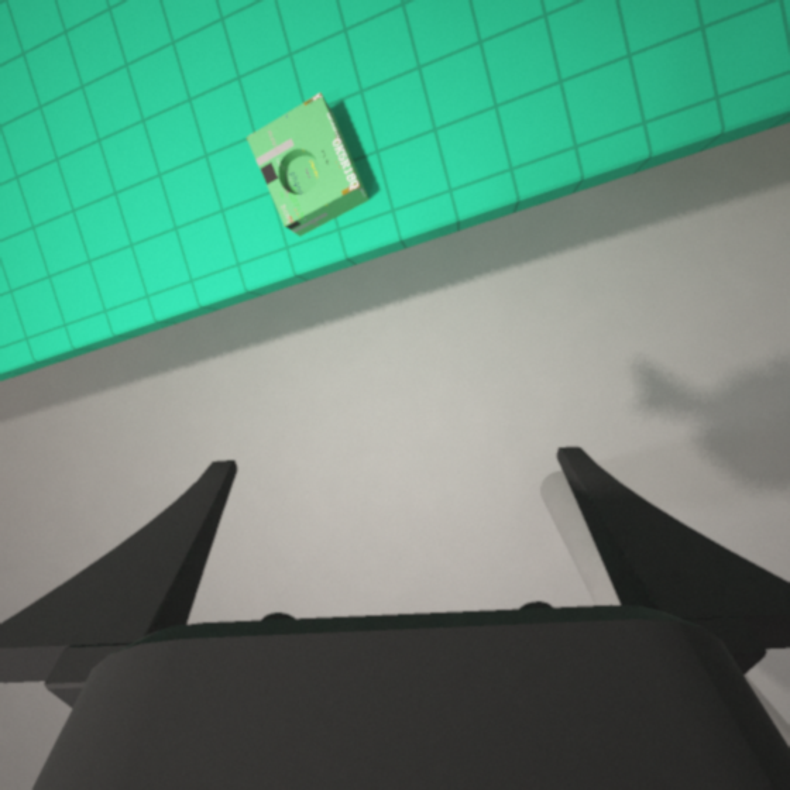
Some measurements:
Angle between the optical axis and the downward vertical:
12°
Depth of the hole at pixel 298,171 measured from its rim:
0.4 inches
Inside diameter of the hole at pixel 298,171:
1.1 inches
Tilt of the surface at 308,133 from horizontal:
0°
